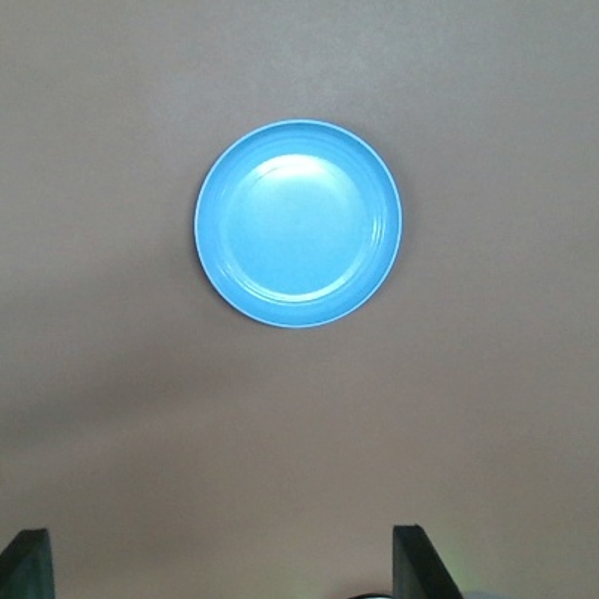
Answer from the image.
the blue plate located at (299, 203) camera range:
56.4 cm.
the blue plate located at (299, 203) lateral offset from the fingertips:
5.1 cm right.
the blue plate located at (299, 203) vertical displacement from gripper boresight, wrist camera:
13.0 cm up.
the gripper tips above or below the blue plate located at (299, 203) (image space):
Below.
